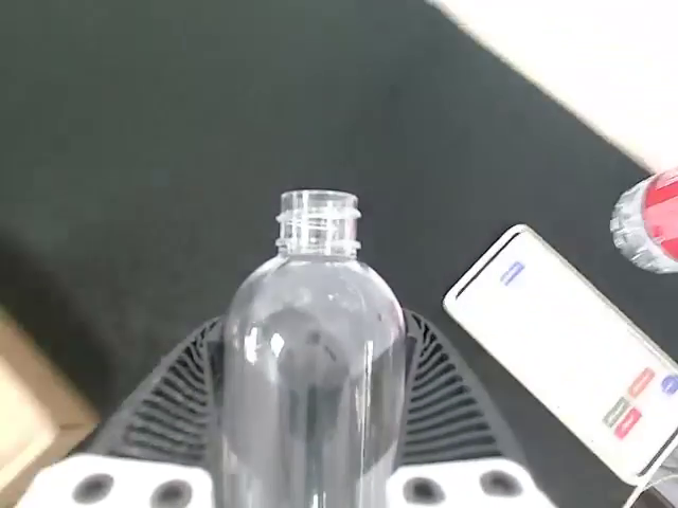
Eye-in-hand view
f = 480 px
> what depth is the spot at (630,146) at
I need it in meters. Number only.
0.310
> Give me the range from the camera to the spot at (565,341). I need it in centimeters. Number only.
28.9
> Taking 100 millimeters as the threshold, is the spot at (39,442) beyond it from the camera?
yes
